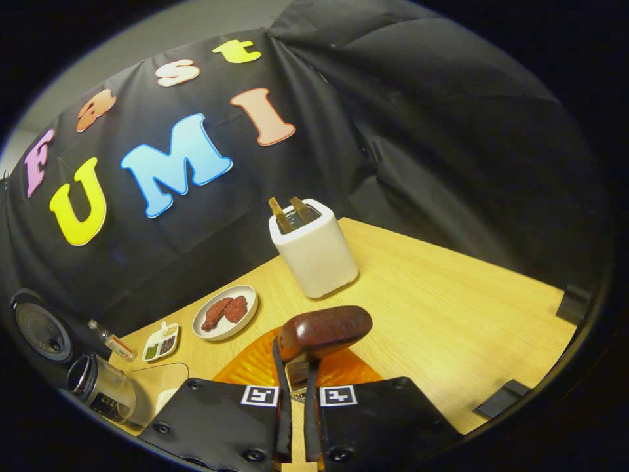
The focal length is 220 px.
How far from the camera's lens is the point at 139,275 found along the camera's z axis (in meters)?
0.572

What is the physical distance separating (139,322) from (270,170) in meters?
0.902

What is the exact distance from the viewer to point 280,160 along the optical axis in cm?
75.0

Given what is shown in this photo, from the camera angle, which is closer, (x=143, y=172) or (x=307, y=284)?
(x=307, y=284)

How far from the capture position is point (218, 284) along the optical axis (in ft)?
2.342

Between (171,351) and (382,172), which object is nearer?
(171,351)

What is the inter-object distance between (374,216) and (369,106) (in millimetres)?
518

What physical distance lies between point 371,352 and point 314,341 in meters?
0.236

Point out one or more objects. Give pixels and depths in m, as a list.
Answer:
- toaster (314,257): 0.363 m

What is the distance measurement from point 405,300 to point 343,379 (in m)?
0.273

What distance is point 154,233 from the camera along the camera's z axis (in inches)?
23.22

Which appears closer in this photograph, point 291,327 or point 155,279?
point 291,327

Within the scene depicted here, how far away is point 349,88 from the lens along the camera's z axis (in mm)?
627

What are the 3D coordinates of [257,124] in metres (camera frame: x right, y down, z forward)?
(-0.208, -0.490, 0.687)

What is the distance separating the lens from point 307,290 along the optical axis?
401 mm

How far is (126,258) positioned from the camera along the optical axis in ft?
1.773

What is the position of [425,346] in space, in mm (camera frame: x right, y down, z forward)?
(151, 163, 213)

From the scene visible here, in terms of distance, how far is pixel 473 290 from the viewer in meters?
0.250
